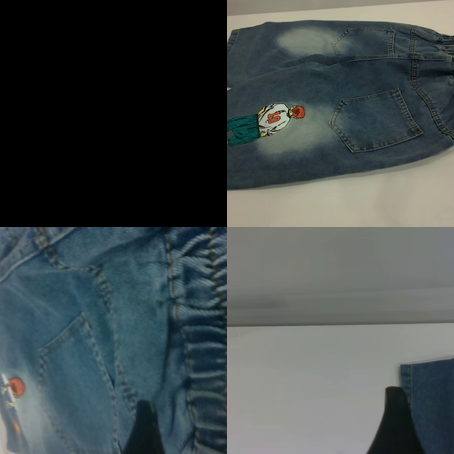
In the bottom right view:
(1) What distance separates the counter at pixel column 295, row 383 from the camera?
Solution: Approx. 18.9 inches
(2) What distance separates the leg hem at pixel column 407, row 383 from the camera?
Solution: Approx. 18.3 inches
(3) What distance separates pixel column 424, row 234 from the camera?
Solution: Approx. 16.3 inches
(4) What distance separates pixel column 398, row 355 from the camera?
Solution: Approx. 19.6 inches
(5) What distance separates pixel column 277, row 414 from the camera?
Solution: Approx. 17.9 inches
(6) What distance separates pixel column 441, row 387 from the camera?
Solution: Approx. 17.9 inches
